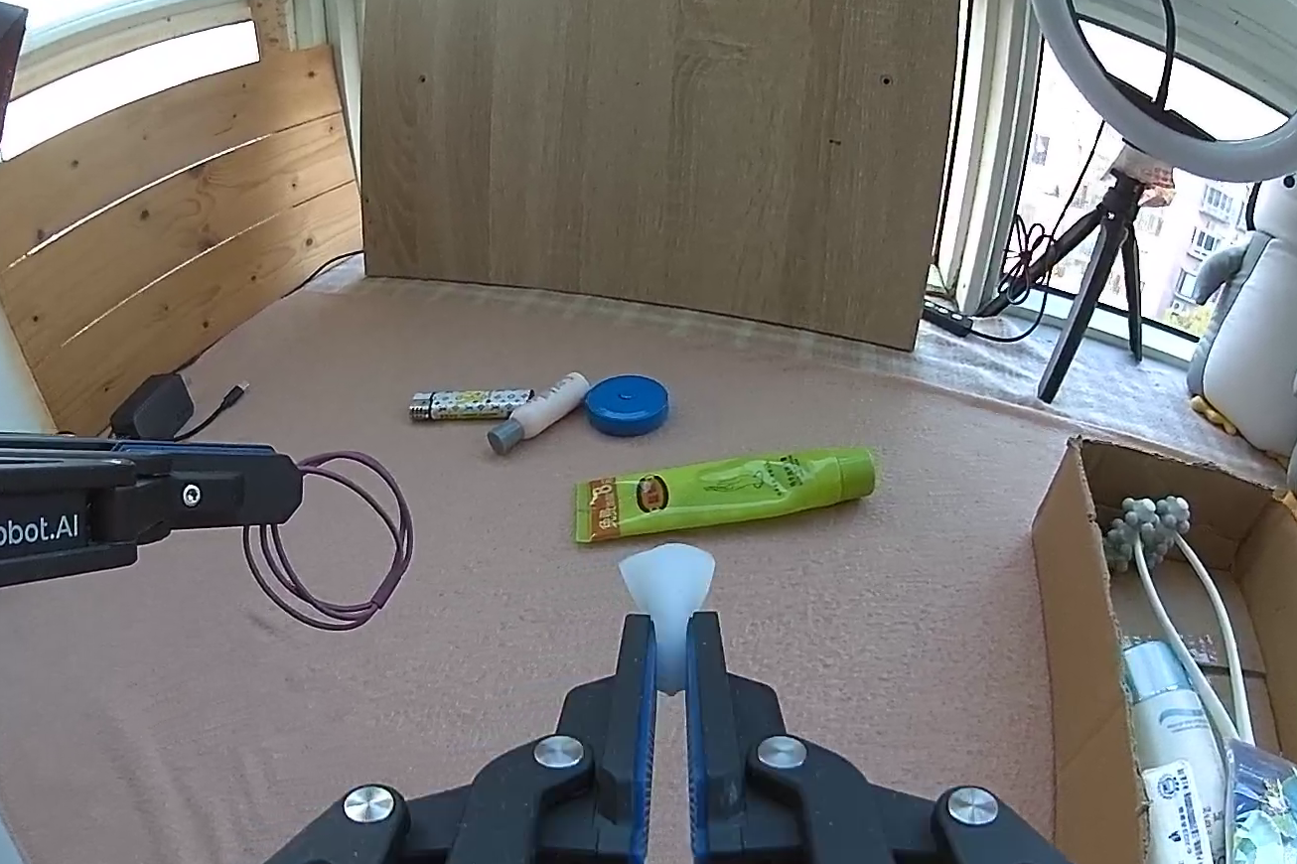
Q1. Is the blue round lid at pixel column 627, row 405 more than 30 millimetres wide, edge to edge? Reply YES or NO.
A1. YES

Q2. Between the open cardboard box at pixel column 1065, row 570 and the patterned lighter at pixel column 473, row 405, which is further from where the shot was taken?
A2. patterned lighter

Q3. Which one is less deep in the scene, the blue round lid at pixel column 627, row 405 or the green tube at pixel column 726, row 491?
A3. green tube

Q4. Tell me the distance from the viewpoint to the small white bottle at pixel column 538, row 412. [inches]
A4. 14.0

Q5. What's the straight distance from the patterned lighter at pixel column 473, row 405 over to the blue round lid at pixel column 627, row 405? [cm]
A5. 9.9

